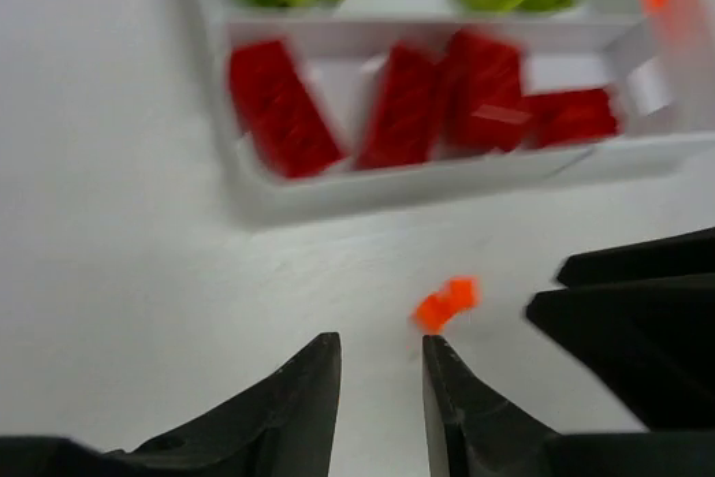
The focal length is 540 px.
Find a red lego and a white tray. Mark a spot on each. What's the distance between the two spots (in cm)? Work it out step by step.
Red lego: pixel (279, 115), depth: about 23.6 cm
White tray: pixel (334, 44), depth: about 26.6 cm
Offset across the image: about 5.0 cm
Depth offset = 26.6 - 23.6 = 3.0 cm
Straight-line distance = sqrt(offset across the image^2 + depth offset^2) = sqrt(5.0^2 + 3.0^2) = 5.8 cm
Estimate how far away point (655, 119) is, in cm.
34.0
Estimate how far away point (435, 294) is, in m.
0.28
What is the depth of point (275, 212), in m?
0.25
